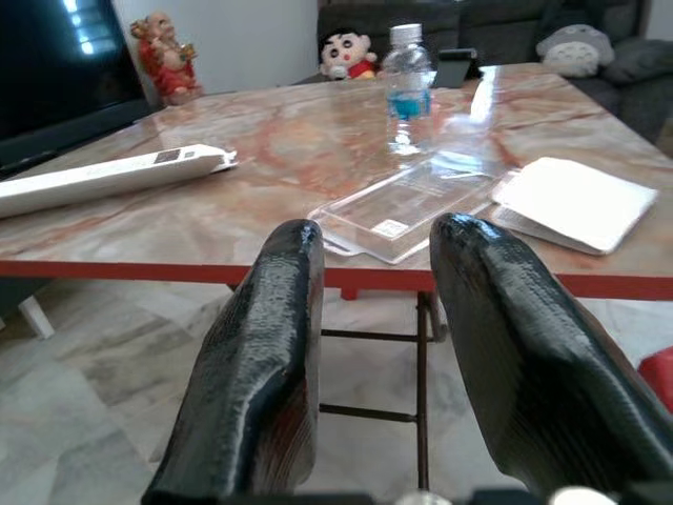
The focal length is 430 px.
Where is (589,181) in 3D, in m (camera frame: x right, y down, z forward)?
(0.208, -0.053, 0.342)

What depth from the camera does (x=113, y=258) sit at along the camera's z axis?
1.195 feet

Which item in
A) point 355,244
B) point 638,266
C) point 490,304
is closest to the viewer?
point 490,304

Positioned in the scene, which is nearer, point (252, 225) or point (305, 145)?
point (252, 225)

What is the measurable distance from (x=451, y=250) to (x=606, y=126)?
1.737 ft

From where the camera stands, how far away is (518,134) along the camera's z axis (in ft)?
1.686

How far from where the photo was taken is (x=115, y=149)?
72.5 centimetres

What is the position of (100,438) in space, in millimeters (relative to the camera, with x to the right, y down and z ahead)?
(-582, 480, 1065)

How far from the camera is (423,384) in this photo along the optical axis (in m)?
0.833

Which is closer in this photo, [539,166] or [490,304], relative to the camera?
[490,304]

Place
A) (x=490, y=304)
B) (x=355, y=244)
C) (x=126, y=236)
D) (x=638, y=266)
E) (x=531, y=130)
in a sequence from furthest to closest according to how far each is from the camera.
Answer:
1. (x=531, y=130)
2. (x=126, y=236)
3. (x=355, y=244)
4. (x=638, y=266)
5. (x=490, y=304)

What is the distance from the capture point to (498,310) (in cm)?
6.4

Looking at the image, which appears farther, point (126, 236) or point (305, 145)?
point (305, 145)

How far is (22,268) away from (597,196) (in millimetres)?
497

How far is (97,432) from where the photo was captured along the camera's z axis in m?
1.083

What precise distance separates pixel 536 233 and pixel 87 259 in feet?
1.203

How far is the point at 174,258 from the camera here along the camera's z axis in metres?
0.347

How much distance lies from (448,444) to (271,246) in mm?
989

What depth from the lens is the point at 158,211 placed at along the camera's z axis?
44.4cm

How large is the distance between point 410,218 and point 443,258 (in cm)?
26.5

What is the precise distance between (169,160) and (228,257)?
204 millimetres

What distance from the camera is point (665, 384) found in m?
0.501

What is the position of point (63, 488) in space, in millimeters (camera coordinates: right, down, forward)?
(-603, 543, 958)
